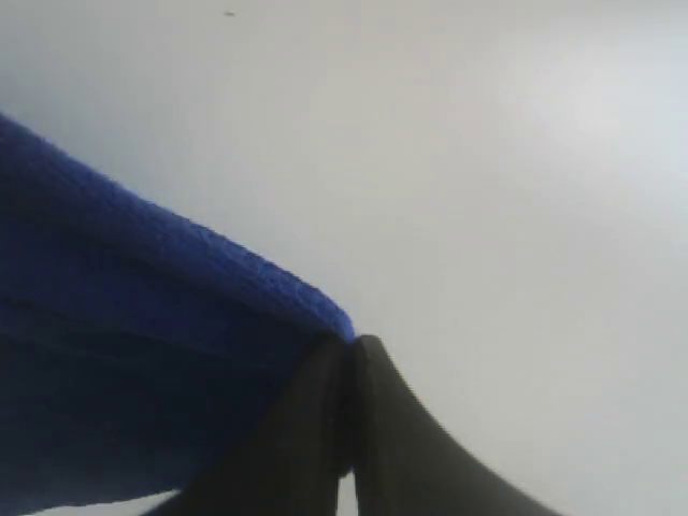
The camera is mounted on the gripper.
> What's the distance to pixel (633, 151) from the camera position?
Seen from the camera, pixel (633, 151) lies at a depth of 21.2 centimeters.
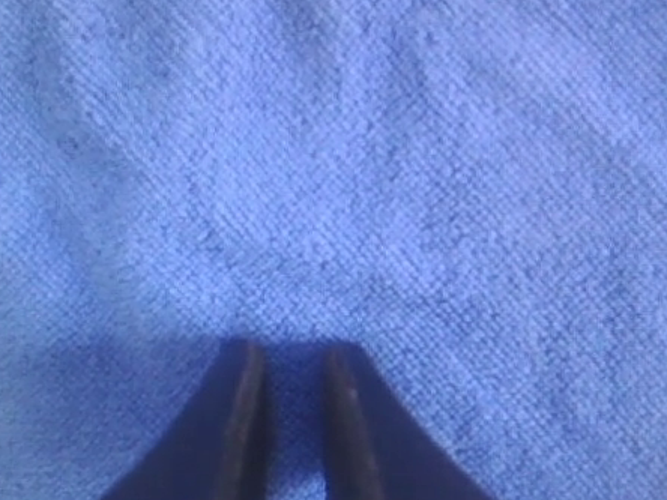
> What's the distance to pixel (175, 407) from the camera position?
Seen from the camera, pixel (175, 407) lies at a depth of 11.3 centimeters.
